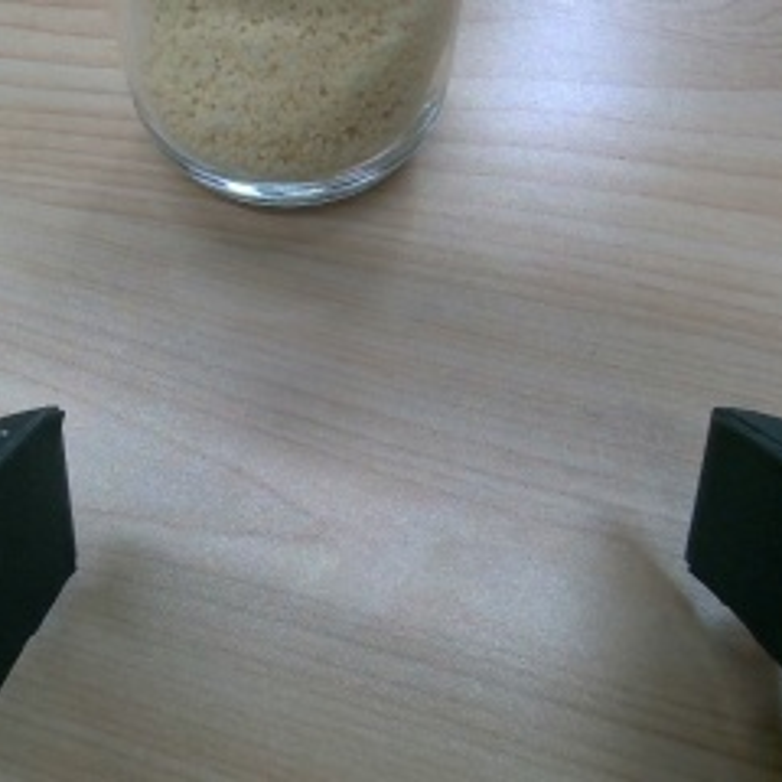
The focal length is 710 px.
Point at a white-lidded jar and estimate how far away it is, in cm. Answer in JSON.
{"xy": [285, 89], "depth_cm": 11.1}
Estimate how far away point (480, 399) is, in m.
0.117
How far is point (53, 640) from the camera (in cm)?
9.9
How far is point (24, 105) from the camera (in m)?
0.152
